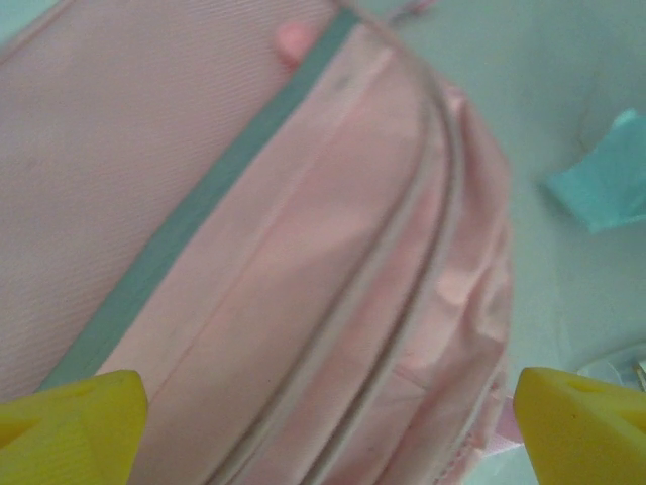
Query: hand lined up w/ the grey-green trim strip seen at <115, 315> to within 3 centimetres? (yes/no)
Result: no
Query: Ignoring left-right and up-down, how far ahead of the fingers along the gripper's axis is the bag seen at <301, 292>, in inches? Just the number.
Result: 1.5
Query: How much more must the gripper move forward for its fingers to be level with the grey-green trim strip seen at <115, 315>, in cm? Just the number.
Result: 2.4
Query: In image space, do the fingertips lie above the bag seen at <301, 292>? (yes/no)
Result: no
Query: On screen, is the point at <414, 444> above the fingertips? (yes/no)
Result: no
